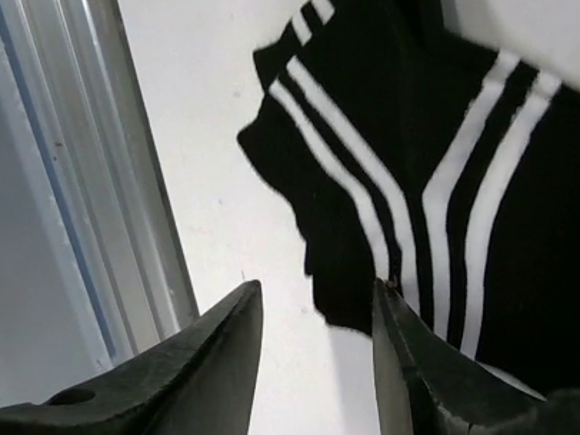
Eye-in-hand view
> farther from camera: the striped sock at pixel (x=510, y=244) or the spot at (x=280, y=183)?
The spot at (x=280, y=183).
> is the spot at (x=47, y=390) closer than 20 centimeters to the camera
no
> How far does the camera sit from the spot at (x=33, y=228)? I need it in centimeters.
Looks like 30.9 centimeters.
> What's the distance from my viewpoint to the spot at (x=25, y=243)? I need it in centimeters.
32.6 centimeters, roughly.
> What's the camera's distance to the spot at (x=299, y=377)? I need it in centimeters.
21.1 centimeters from the camera.
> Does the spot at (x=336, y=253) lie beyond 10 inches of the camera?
no
